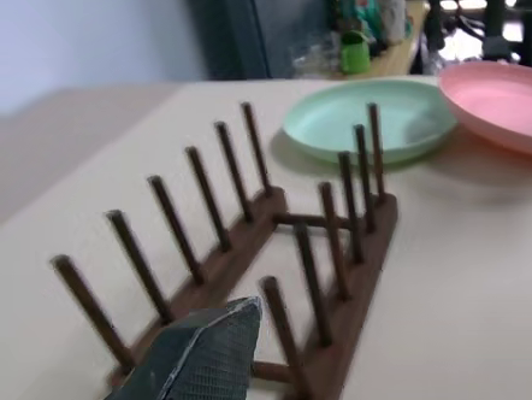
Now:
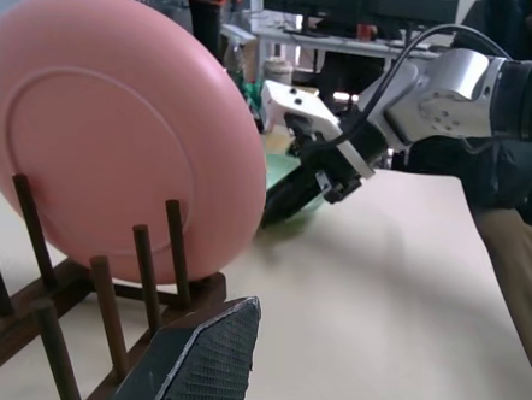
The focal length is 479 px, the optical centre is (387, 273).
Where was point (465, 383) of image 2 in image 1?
out of view
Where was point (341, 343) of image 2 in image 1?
[519, 260]
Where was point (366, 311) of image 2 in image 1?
out of view
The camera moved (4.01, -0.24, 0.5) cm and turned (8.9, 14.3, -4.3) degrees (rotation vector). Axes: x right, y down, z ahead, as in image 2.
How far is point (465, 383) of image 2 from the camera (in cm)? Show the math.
Same point in image 1: out of view, so can't triangulate
Estimated depth ≈ 33.3 cm
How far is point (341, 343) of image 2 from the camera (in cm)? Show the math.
Same point in image 1: (519, 260)
Lens distortion: small
Without the rotation = (519, 260) rotated by (-8.9, -14.3, 4.3) degrees = (395, 339)
Shift in x = 395 − 341 = 54 px
Pixels from centre = 395 − 387 = 8 px
Depth = (focal length × move right − pixels from centre × move ahead) / shift = (479 × 4.01 − 8 × 0.5) / 54 = (1920.79 − 4) / 54 = 1916.79 / 54 = 35.5 cm
